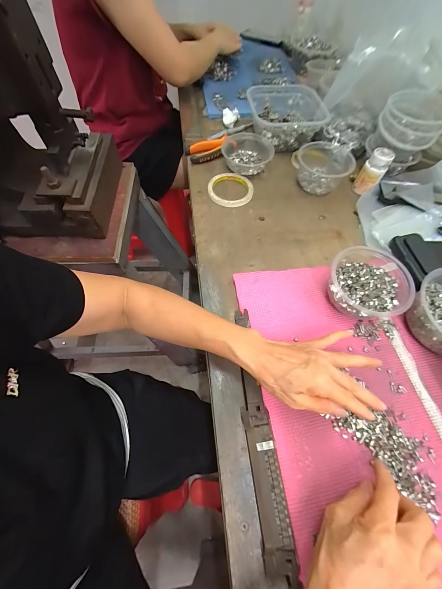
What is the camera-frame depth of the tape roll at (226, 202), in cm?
52.1
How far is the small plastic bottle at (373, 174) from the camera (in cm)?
50.2
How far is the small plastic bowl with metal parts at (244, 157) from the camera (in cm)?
55.3
